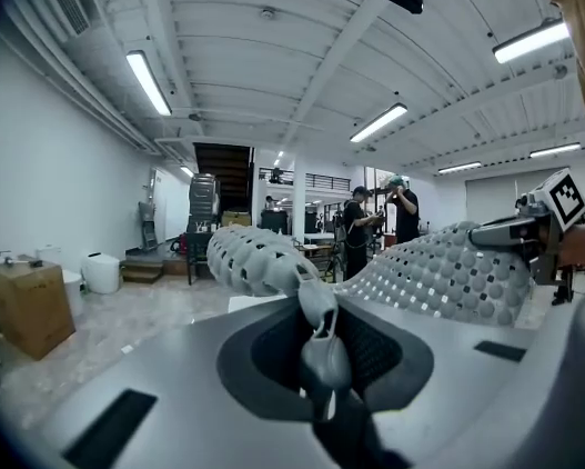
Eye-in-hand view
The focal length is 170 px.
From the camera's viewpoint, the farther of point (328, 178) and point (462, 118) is point (328, 178).
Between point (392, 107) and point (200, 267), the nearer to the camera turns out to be point (392, 107).
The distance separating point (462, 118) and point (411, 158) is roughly 7 feet.
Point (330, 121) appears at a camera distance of 8 feet.
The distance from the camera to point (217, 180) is 11 feet.
